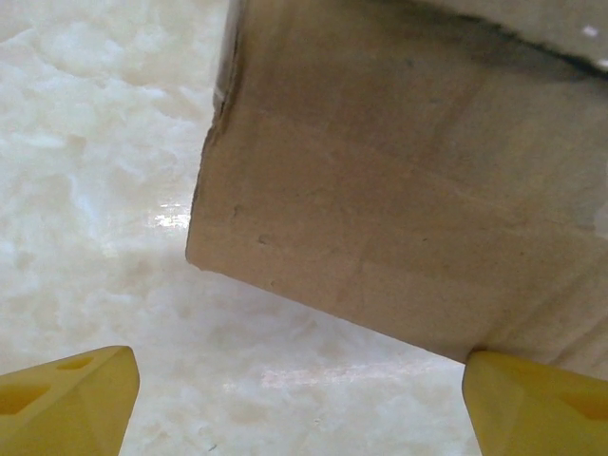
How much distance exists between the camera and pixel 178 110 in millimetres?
217

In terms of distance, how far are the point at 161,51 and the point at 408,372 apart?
0.794 ft

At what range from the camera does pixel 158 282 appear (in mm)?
226

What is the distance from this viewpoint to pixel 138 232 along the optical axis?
0.223m

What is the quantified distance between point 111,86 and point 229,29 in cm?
7.6

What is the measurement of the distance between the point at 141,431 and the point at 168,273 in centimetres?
10.5

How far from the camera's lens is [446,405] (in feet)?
0.764

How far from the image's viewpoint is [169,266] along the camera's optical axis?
0.739ft

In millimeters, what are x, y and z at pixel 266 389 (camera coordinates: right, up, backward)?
(-19, -98, -232)

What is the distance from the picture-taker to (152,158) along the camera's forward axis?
0.719 ft

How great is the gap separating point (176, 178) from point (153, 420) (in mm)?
153

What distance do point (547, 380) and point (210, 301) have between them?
0.185 meters

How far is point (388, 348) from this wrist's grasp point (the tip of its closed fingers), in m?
0.151

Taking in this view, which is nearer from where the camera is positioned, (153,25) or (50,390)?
(50,390)

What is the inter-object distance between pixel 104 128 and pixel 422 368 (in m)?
0.240

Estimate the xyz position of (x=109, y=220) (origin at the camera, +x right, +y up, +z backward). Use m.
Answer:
(-0.113, 0.006, -0.223)

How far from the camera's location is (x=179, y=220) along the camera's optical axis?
0.730ft

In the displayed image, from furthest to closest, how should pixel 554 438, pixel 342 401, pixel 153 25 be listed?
pixel 342 401, pixel 153 25, pixel 554 438

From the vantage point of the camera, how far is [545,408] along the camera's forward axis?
66 mm

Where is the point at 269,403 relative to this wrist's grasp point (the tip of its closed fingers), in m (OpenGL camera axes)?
(-0.019, -0.073, -0.139)

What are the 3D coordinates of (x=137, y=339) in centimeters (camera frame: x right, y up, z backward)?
(-9.9, -6.7, -22.9)

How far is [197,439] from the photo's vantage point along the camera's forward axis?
0.772 ft

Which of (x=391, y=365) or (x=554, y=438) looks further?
(x=391, y=365)

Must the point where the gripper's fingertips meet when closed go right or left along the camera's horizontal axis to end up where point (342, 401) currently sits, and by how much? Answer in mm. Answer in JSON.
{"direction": "right", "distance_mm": 27}

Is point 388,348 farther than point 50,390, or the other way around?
point 388,348

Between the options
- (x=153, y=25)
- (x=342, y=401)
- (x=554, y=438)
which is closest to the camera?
(x=554, y=438)

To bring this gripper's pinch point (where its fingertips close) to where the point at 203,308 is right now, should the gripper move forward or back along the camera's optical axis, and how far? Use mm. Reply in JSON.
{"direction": "forward", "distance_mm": 134}
